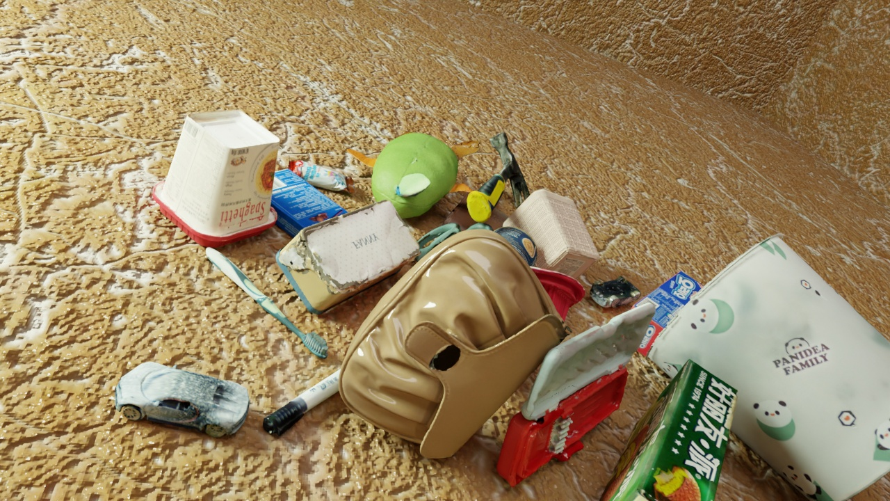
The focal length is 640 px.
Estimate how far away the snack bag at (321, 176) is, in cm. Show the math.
Opposite edges: (289, 168), (353, 186)
True size parallel to the image plane ~ 9.5 cm
Apparent size = sqrt((353 - 289)**2 + (186 - 168)**2) = 66 px
Depth = focal length * true size / apparent size = 640 * 9.5 / 66 = 92.1 cm
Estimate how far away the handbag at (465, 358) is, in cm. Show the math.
Opposite edges: (362, 418), (523, 258)
True size parallel to the image plane ~ 20.2 cm
Apparent size = sqrt((523 - 362)**2 + (418 - 258)**2) = 227 px
Depth = focal length * true size / apparent size = 640 * 20.2 / 227 = 57.0 cm
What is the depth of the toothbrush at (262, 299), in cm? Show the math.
Opposite edges: (208, 247), (327, 354)
True size parallel to the image plane ~ 16.7 cm
Apparent size = sqrt((327 - 208)**2 + (354 - 247)**2) = 160 px
Depth = focal length * true size / apparent size = 640 * 16.7 / 160 = 66.8 cm
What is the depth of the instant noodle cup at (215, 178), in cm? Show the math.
Opposite edges: (213, 111), (213, 247)
True size parallel to the image plane ~ 15.5 cm
Apparent size = 247 - 111 = 136 px
Depth = focal length * true size / apparent size = 640 * 15.5 / 136 = 72.9 cm
